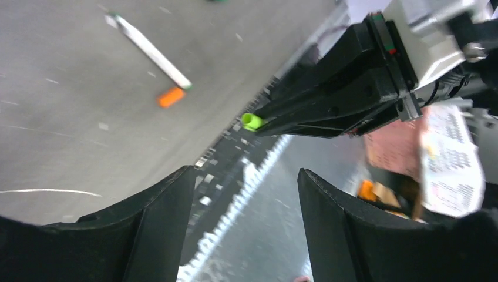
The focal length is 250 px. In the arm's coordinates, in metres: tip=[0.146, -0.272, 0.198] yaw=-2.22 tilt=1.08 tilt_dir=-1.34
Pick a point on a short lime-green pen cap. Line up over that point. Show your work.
Short lime-green pen cap: pixel (253, 123)
Where the gripper would land: (112, 145)
Gap right in the image ≈ 0.067 m
Gap up in the image ≈ 0.026 m
Image right, in the arm's axes = (cos(yaw), sin(yaw)) = (cos(-2.22), sin(-2.22)) = (-0.605, -0.797)
Image up, in the arm's axes = (-sin(yaw), cos(yaw)) = (0.797, -0.605)
Move = gap right × image right + gap up × image up = 0.067 × (-0.605, -0.797) + 0.026 × (0.797, -0.605) = (-0.020, -0.069) m
New position = tip + move = (0.146, -0.272) + (-0.020, -0.069) = (0.126, -0.341) m
Length of the move = √((-0.020)² + (-0.069)²) = 0.072 m
Lined up already (within 0.02 m)? 0.072 ≥ 0.02, so no
